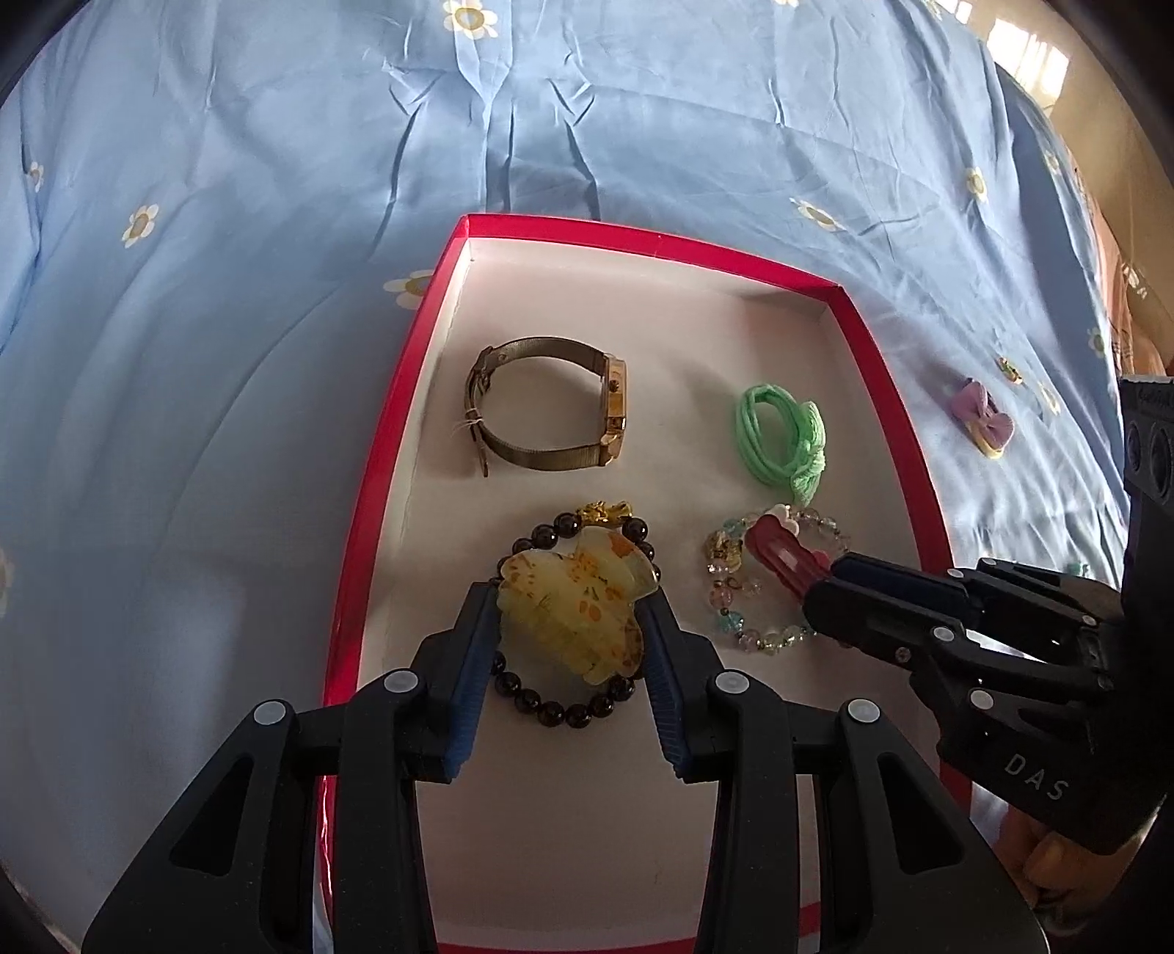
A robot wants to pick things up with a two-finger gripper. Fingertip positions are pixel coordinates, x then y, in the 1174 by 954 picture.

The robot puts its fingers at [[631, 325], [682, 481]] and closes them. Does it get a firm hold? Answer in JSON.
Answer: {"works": false, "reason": "misses"}

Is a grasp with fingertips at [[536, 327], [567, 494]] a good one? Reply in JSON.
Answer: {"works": true}

